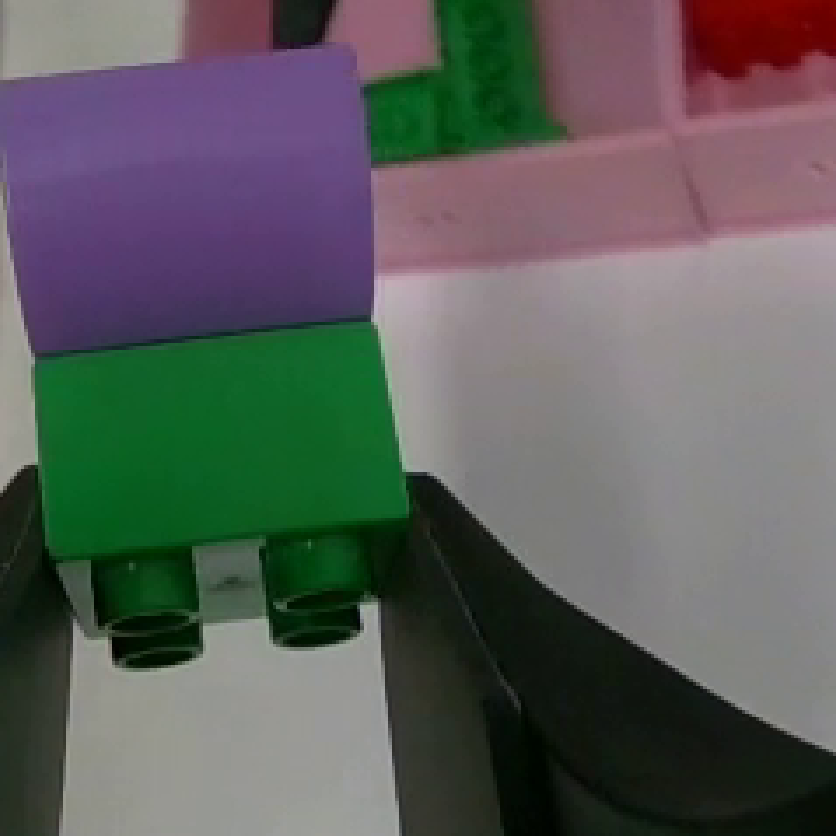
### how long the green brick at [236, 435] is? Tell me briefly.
I make the green brick at [236, 435] about 3.1 cm.

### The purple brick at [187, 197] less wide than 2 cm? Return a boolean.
False

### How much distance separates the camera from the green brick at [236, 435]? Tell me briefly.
12.1 cm.

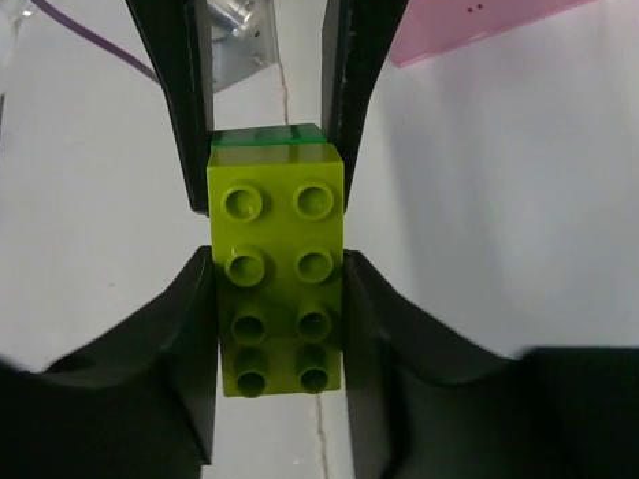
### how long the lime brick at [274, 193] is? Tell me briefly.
I make the lime brick at [274, 193] about 6.4 cm.

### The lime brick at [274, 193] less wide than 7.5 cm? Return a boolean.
True

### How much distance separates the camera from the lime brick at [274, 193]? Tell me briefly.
12.6 cm.

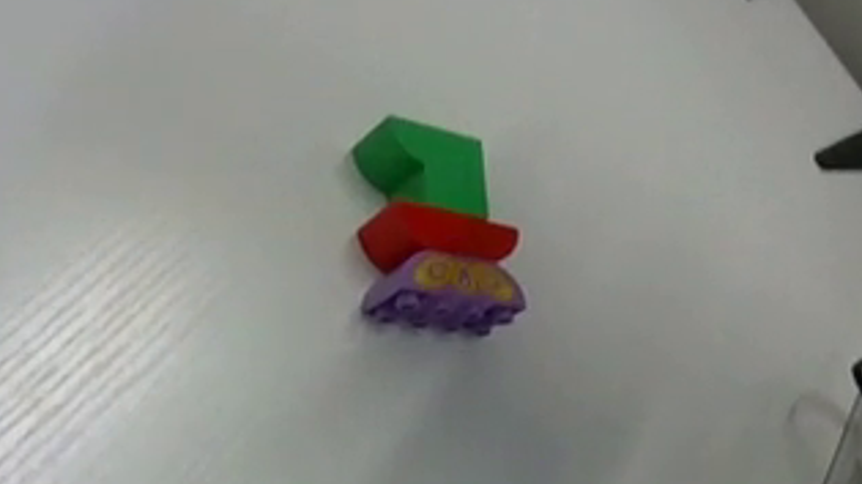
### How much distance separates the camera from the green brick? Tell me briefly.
44.6 cm.

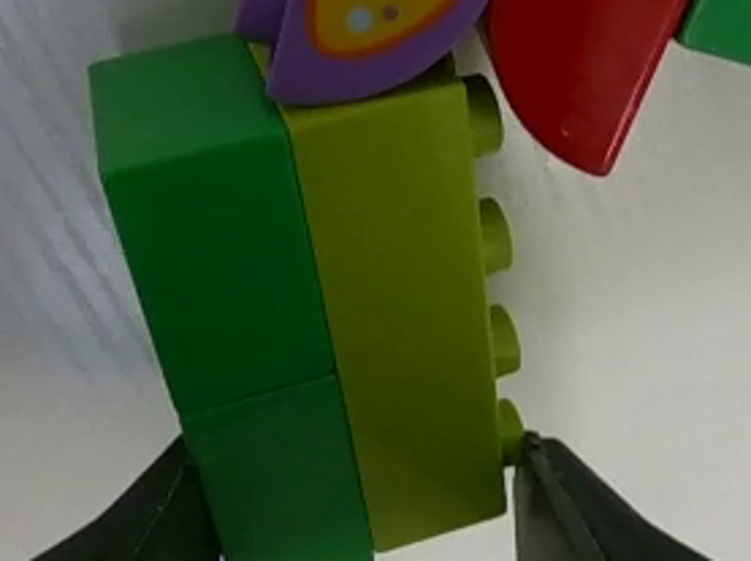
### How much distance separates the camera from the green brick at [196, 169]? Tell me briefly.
10.6 cm.

